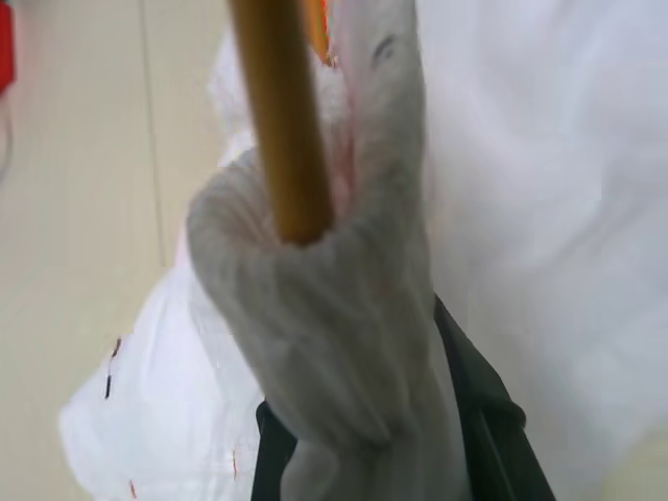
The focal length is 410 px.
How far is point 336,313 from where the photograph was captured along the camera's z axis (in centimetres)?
6.5

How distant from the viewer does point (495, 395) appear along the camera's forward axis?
0.216 feet

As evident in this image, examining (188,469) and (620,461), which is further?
(188,469)

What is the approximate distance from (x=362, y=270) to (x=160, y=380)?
160 millimetres

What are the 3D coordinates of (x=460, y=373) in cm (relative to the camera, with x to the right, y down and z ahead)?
(2.1, 2.0, 6.7)

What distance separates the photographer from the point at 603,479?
11.6 centimetres

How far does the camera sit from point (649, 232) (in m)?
0.120

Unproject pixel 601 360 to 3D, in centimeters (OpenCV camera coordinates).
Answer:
(7.9, 3.1, 12.0)

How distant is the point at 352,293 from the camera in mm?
66

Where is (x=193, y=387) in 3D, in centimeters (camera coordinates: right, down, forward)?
(-6.1, 5.9, 18.1)

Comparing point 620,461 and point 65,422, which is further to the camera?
point 65,422

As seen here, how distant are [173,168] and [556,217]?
0.210 metres

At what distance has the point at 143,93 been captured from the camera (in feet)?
0.922

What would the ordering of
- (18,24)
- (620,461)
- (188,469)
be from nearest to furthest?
(620,461) → (188,469) → (18,24)

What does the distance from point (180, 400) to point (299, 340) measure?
0.469ft

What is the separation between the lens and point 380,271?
69 millimetres

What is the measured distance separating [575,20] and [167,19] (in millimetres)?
250

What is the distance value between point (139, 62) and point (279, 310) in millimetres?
296

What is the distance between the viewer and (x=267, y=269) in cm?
6.7

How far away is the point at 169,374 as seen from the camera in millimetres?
188

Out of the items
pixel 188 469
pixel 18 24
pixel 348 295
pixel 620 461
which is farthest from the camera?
pixel 18 24

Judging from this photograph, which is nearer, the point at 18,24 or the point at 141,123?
the point at 141,123

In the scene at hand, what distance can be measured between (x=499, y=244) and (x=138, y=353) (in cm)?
17.2
